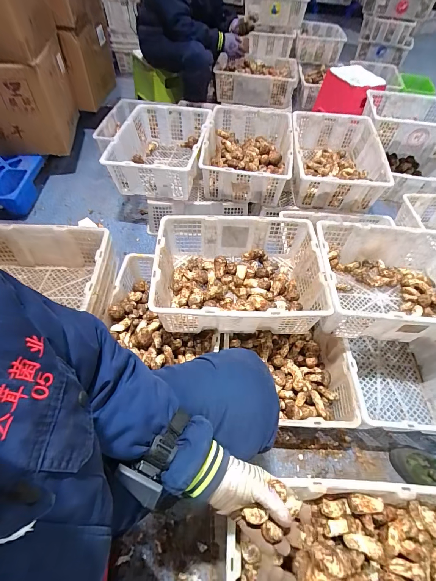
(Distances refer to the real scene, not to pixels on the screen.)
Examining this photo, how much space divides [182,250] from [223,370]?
24.40 inches

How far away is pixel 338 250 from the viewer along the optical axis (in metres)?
0.996

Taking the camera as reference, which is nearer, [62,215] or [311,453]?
[311,453]

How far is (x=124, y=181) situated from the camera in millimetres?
1200

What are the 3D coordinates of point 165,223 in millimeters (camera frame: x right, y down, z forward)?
(-158, -205, 886)

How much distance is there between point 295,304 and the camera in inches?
35.54

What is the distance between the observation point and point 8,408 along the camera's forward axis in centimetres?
21.3

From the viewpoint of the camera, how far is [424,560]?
1.708 feet

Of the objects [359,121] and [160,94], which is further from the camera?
[160,94]

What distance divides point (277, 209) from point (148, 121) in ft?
2.609

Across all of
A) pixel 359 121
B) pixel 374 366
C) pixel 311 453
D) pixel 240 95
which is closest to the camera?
pixel 311 453

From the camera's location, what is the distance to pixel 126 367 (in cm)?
40.7

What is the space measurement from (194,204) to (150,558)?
115.0 cm

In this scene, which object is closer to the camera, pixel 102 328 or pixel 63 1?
pixel 102 328

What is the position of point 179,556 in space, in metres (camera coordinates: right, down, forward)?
(-0.094, 0.648, 0.709)

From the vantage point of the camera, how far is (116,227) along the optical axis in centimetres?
135.3

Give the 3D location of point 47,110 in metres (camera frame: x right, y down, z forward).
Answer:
(-0.734, -0.773, 1.254)

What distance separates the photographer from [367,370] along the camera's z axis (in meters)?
0.988

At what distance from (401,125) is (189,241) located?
4.227ft

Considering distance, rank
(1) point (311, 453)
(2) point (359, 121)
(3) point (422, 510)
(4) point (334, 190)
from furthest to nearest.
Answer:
(2) point (359, 121), (4) point (334, 190), (1) point (311, 453), (3) point (422, 510)

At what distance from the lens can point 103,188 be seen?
1525mm

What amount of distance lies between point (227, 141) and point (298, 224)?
2.012 ft

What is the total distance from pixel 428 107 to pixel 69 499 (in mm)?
2152
